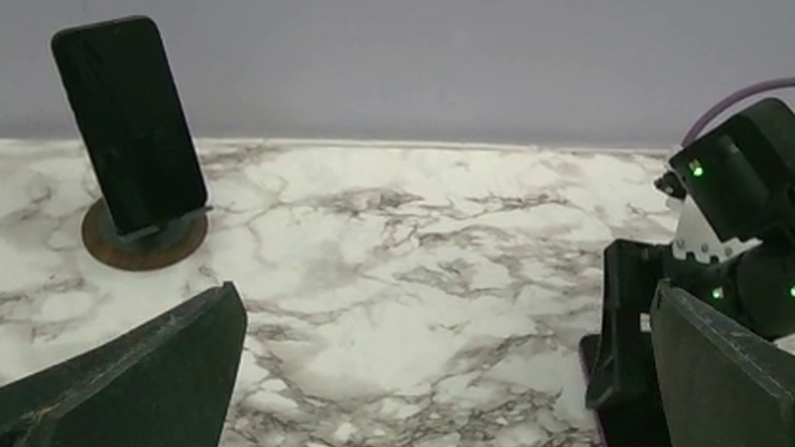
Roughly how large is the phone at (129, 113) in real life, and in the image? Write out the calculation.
True size ≈ 14.5 cm
Opposite edges: (100, 24), (166, 221)
Apparent size = √((166 - 100)² + (221 - 24)²) = 208 px
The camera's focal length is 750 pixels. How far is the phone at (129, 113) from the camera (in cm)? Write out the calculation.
Distance = focal length · true size / apparent size = 750 · 14.5 / 208 = 52.3 cm
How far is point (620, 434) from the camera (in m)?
0.54
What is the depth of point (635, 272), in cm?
50.3
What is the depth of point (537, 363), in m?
0.58
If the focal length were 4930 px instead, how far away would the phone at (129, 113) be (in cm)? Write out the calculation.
Distance = focal length · true size / apparent size = 4930 · 14.5 / 208 = 343.7 cm
